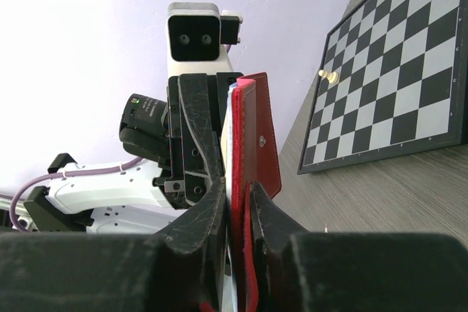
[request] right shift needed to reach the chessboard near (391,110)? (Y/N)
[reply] Y.
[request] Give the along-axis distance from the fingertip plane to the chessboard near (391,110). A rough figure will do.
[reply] Approx. 18 cm.
